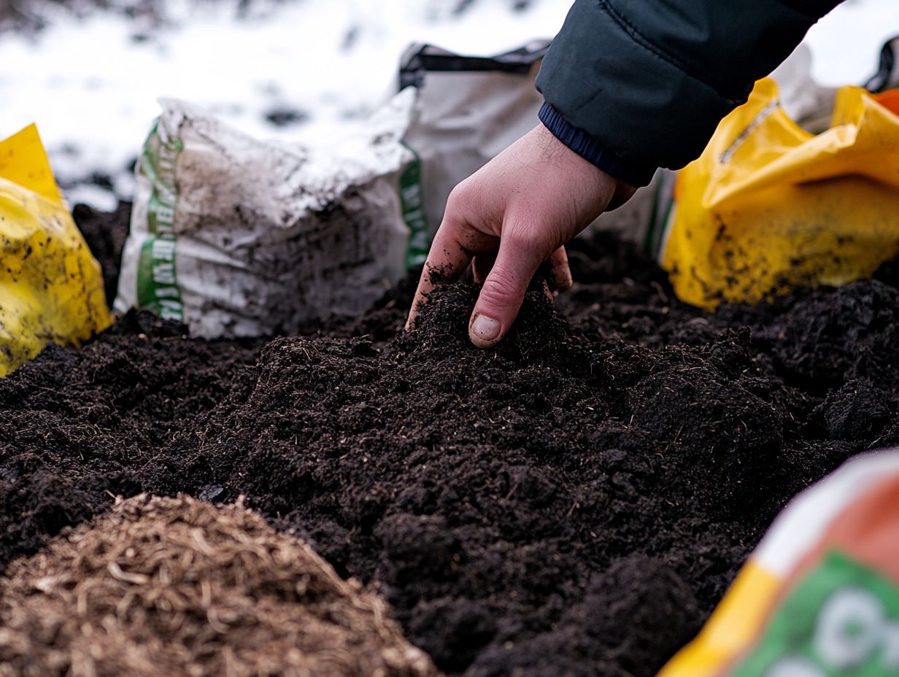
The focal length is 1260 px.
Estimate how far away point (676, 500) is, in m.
0.809
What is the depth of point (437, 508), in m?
0.768
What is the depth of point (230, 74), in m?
1.730
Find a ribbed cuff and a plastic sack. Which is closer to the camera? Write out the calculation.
Ribbed cuff: pixel (593, 149), depth ≈ 88.1 cm
Plastic sack: pixel (263, 222), depth ≈ 116.8 cm
Comparison: 88.1 < 116.8
Answer: ribbed cuff
